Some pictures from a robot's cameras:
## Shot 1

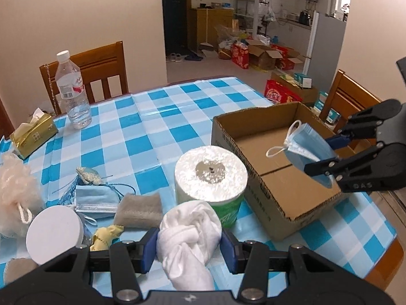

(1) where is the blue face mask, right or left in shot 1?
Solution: right
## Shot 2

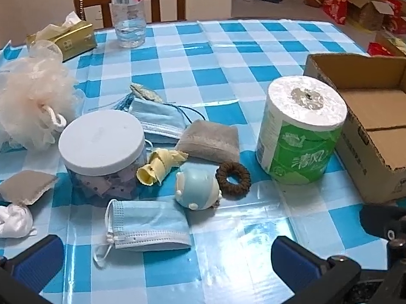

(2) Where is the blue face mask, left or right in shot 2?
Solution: left
